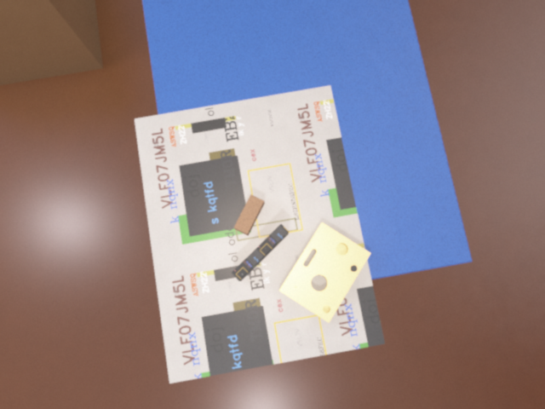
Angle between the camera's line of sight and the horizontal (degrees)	80 degrees
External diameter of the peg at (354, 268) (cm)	1.4cm
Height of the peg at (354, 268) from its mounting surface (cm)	0.6cm
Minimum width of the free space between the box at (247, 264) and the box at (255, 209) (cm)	3.5cm
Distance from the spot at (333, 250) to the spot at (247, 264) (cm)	18.0cm
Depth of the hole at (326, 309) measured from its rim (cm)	1.4cm
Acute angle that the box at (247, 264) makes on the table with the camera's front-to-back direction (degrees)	48 degrees
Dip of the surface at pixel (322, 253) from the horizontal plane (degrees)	0 degrees
